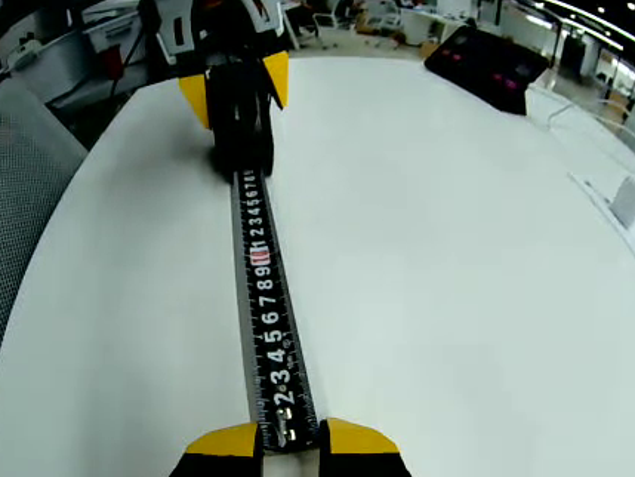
Between the spot at (265,344) and the spot at (252,285), the lens is nearest to the spot at (265,344).
The estimated depth of the spot at (139,200) from the camera is 23 centimeters.
The camera sees the spot at (123,313) at a depth of 15 centimeters.
Between the spot at (354,17) and the spot at (151,357), the one that comes first in depth is the spot at (151,357).
The estimated depth of the spot at (92,385) from the camera is 12 centimeters.
The distance separating the spot at (123,313) and the spot at (265,344) is roughly 9 centimeters.
The vector from the spot at (139,200) to the spot at (252,285) has a length of 14 centimeters.
